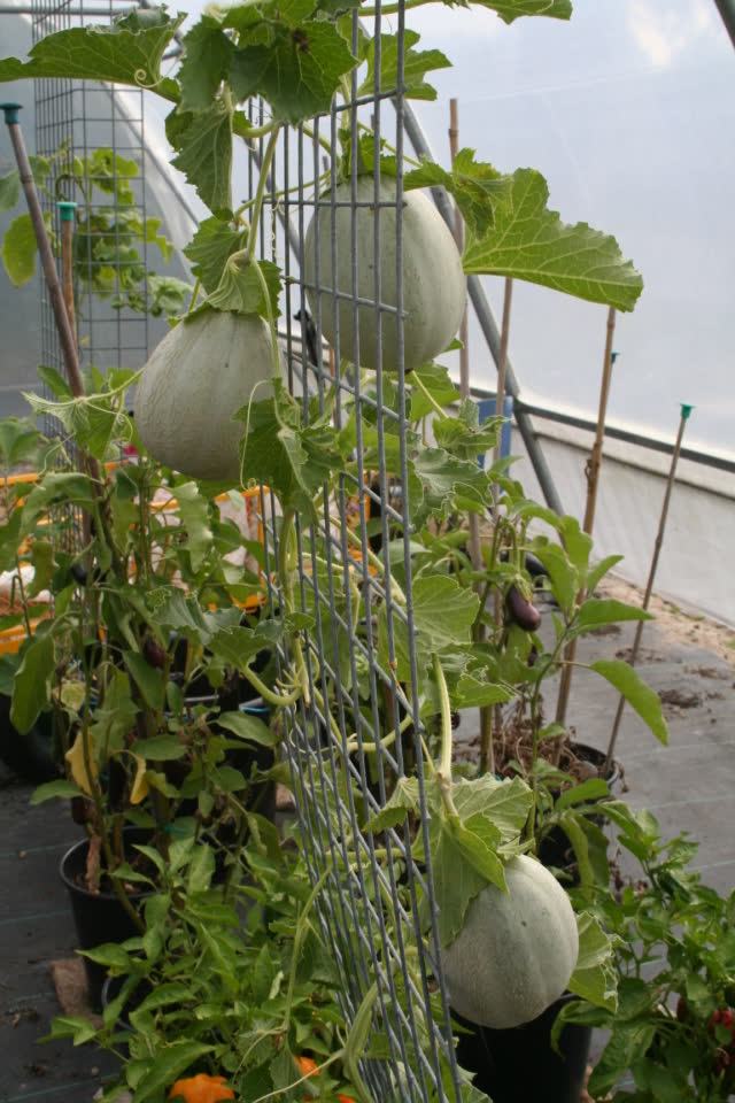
Which one is deeper in the image, the metal support pole seen at <486, 323> or the melon seen at <418, 277>?
Answer: Measured from the camera, the farther of the melon seen at <418, 277> and the metal support pole seen at <486, 323> is the metal support pole.
How far is the point at <644, 226> from me, looking through this camera (feet)?
Answer: The point at <644, 226> appears at a camera distance of 11.8 ft.
Range to the bamboo cane seen at <590, 500> (feet)?
Answer: Measured from the camera, the bamboo cane seen at <590, 500> is 8.4 ft away.
Need depth of the point at <316, 87> from the camera. Answer in feet.
Answer: The point at <316, 87> has a depth from the camera of 4.5 ft.
What is the depth value of the black plastic plant pot seen at <98, 910> (feet)?
Answer: The z-distance from the camera to the black plastic plant pot seen at <98, 910> is 8.3 ft.
